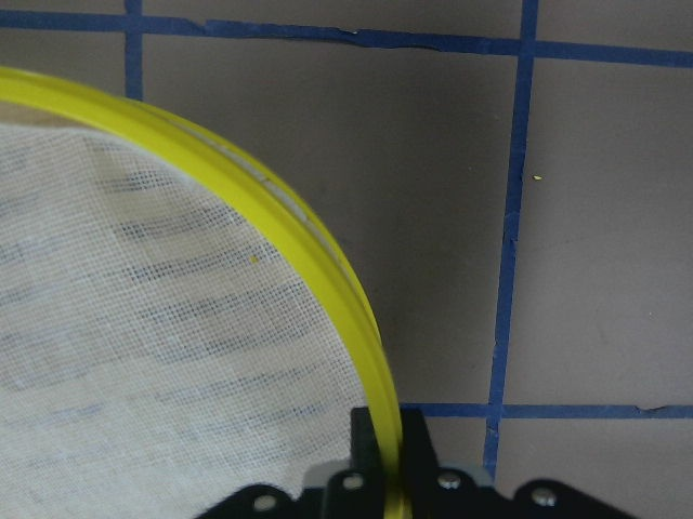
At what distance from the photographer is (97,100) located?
11.8cm

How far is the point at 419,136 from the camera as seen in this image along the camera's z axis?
31.2 cm

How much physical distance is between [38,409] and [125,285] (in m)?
0.057

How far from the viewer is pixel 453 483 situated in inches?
4.40

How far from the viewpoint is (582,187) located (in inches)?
12.74

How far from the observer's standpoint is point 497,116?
31.3 centimetres

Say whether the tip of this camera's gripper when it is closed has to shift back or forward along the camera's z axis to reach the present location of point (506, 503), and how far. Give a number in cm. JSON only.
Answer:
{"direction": "back", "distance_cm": 5.2}

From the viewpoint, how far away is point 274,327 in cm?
16.5

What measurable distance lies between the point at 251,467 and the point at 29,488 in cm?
8.3

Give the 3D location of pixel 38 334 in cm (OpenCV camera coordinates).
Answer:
(-10.5, 2.5, 17.0)

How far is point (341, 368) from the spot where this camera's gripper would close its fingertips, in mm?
27

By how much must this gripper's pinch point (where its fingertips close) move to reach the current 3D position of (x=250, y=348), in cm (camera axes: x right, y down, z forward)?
(-4.5, -2.8, 0.8)

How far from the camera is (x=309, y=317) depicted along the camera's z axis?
160mm

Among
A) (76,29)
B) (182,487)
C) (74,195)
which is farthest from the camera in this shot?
(76,29)

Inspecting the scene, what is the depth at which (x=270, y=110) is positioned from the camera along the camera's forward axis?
30.4 cm

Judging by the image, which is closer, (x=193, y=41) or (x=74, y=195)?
(x=74, y=195)

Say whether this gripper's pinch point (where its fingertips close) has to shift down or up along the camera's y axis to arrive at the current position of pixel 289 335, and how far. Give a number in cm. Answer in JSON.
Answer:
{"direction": "up", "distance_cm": 3.3}

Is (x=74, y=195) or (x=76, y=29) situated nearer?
(x=74, y=195)

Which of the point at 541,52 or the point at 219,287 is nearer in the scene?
the point at 219,287

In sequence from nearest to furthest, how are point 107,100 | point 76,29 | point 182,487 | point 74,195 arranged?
1. point 107,100
2. point 74,195
3. point 182,487
4. point 76,29

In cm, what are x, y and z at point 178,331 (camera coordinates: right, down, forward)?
(-5.7, 2.4, 16.9)

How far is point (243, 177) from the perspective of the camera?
0.123m

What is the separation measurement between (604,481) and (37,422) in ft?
1.185

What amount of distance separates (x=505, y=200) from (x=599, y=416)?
0.553ft

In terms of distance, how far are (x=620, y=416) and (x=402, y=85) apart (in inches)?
10.72

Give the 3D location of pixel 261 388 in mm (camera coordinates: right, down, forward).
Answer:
(-30, 44, 171)

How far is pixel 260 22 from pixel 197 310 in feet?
0.663
